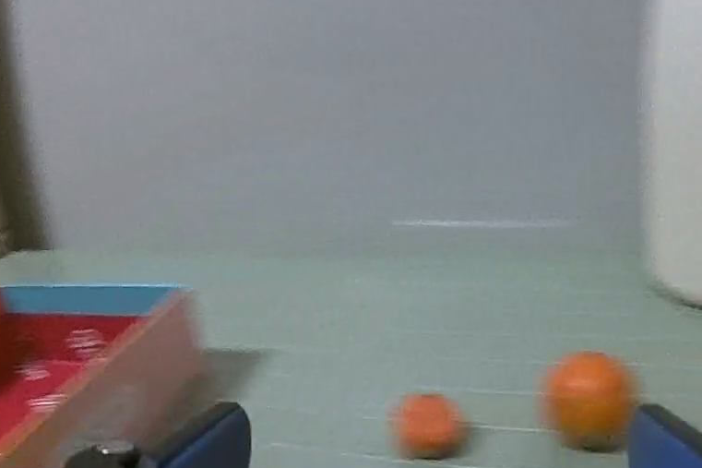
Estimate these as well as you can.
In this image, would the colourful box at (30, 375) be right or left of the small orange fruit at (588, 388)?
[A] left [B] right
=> [A] left
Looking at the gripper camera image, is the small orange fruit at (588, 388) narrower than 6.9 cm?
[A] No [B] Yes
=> [B] Yes
